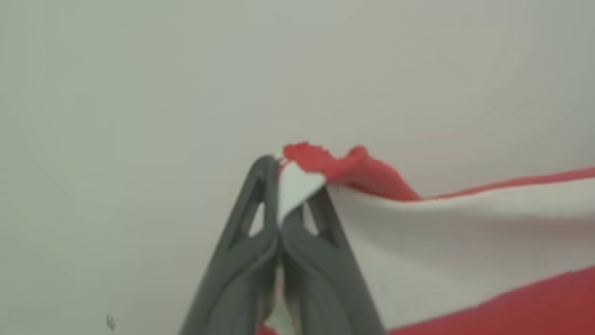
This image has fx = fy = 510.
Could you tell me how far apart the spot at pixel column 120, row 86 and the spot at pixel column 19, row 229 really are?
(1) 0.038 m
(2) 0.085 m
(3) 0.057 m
2
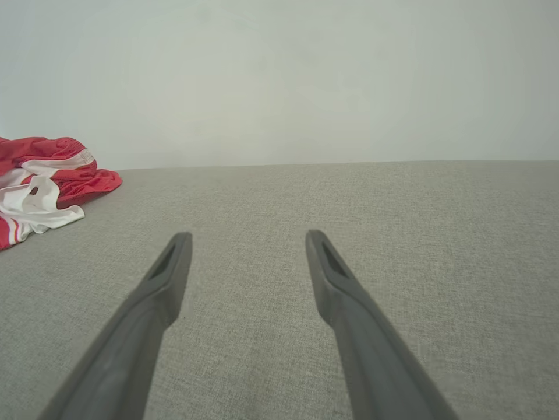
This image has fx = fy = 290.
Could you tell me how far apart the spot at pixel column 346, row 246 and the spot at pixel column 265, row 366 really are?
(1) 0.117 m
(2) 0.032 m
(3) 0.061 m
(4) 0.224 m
1
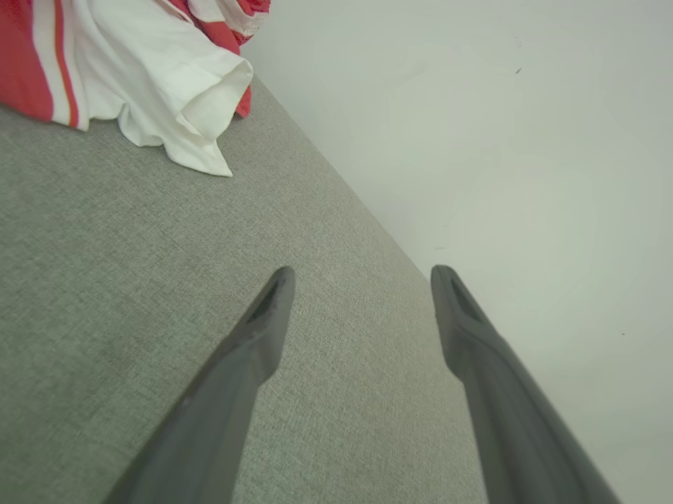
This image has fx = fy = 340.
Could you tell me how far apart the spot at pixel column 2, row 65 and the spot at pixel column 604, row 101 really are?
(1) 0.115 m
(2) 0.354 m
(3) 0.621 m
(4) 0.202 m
3
